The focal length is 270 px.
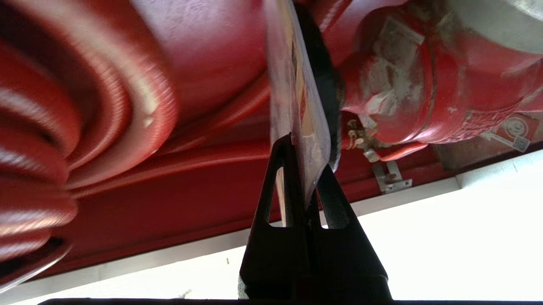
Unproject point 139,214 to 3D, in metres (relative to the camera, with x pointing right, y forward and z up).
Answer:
(-0.165, 0.338, -0.074)

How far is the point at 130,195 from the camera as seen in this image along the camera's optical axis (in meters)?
0.340

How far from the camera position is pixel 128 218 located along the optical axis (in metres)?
0.335

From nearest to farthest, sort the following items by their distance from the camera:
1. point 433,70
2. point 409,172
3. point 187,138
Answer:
point 433,70
point 187,138
point 409,172

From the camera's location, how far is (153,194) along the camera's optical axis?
34.4 centimetres

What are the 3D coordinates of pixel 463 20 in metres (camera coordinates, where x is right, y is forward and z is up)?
(0.089, 0.126, 0.063)

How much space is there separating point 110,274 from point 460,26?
38.1 cm

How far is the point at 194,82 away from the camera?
268 millimetres

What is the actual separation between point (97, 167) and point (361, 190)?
318 mm

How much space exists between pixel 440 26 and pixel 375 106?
5.6cm

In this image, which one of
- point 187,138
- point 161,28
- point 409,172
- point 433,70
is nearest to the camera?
point 433,70

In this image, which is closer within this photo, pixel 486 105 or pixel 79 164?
pixel 486 105

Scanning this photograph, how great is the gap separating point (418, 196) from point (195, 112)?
0.316 meters

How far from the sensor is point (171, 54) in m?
0.225

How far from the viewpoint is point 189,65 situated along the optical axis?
24.4 cm

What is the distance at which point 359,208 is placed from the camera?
1.211 feet

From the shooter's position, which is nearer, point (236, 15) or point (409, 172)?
point (236, 15)

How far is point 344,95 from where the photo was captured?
173 millimetres

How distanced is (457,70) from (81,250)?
405 millimetres

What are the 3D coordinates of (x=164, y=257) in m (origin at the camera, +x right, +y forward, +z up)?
(-0.128, 0.322, -0.121)

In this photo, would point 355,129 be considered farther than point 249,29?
Yes

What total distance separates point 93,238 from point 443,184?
0.466 meters

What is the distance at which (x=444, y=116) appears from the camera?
16.0cm
